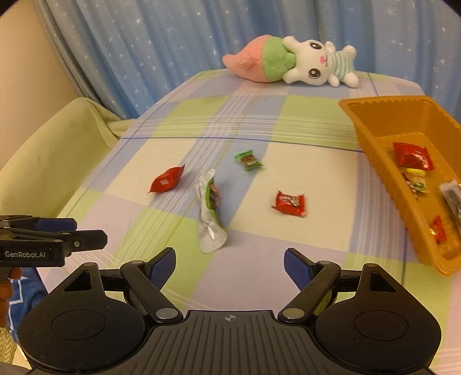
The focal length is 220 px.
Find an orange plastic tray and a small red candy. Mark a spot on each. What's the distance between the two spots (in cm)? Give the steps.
Orange plastic tray: at (383, 115), depth ≈ 26.3 cm
Small red candy: at (289, 203), depth ≈ 24.8 cm
Difference in the image plane ≈ 22.6 cm
Depth difference = 26.3 − 24.8 = 1.5 cm
Straight-line distance = √(difference in the image plane² + depth difference²) = √(22.6² + 1.5²) = 22.6 cm
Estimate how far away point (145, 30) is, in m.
0.676
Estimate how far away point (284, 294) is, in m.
0.198
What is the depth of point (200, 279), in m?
0.232
